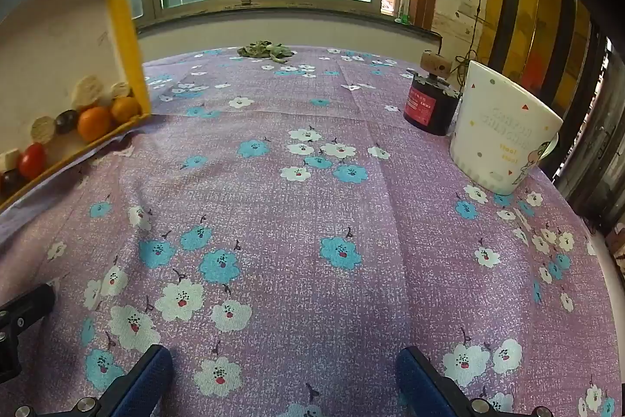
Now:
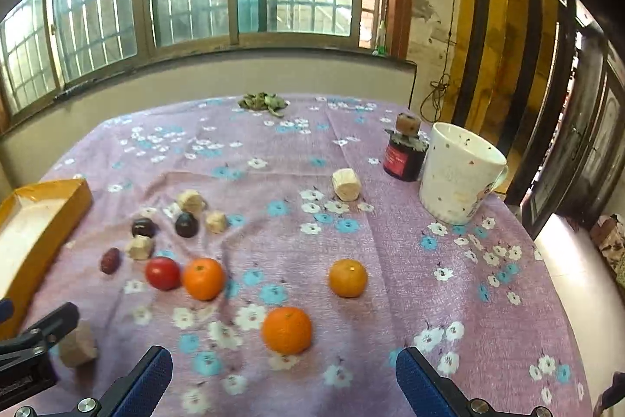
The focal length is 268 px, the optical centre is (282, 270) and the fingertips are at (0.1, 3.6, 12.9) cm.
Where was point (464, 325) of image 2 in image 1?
[521, 345]
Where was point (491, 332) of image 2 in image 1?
[545, 350]
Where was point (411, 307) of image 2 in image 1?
[442, 304]
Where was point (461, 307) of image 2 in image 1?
[515, 315]
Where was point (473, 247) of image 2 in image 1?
[521, 225]
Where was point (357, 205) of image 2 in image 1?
[367, 149]
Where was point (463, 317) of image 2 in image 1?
[520, 330]
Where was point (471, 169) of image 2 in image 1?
[524, 116]
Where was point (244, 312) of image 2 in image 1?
[171, 291]
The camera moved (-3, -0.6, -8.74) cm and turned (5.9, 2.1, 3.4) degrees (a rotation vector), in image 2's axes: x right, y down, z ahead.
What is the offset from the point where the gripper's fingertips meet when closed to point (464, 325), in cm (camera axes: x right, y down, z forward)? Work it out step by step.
In image 1: (521, 345)
Lens distortion: too large to triangulate
Depth by eye ~ 18.3 cm
Right of the camera ~ 15.2 cm
Down from the camera ~ 4.6 cm
From the fingertips = (right, down, depth) - fingertips = (15.2, 4.6, 18.3) - (0.1, 3.6, 12.9) = (15.1, 1.0, 5.4) cm
If I closed now, would that point be between the fingertips? no
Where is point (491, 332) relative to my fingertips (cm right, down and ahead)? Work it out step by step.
In image 1: (545, 350)
Lens distortion: too large to triangulate
Depth by eye ~ 18.9 cm
Right of the camera ~ 19.7 cm
Down from the camera ~ 5.8 cm
From the fingertips = (right, down, depth) - fingertips = (19.7, 5.8, 18.9) - (0.1, 3.6, 12.9) = (19.6, 2.2, 6.0) cm
If I closed now, would that point be between the fingertips? no
